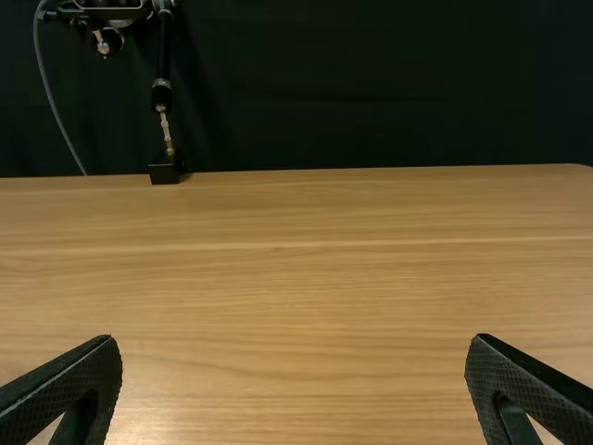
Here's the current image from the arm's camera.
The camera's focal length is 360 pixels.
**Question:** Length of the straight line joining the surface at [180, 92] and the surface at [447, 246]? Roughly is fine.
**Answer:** 0.54 m

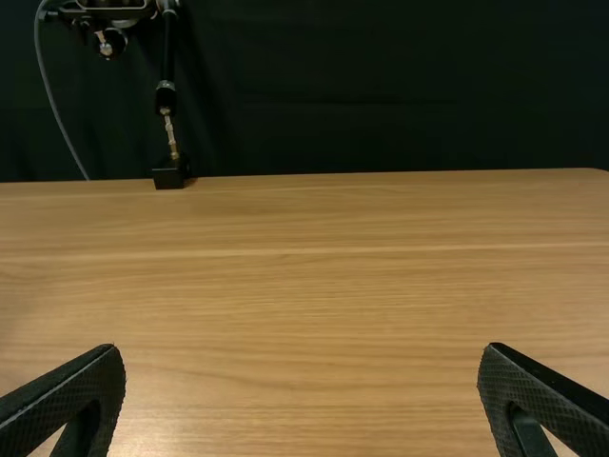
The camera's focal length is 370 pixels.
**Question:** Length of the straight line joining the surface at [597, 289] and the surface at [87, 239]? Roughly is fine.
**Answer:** 0.56 m

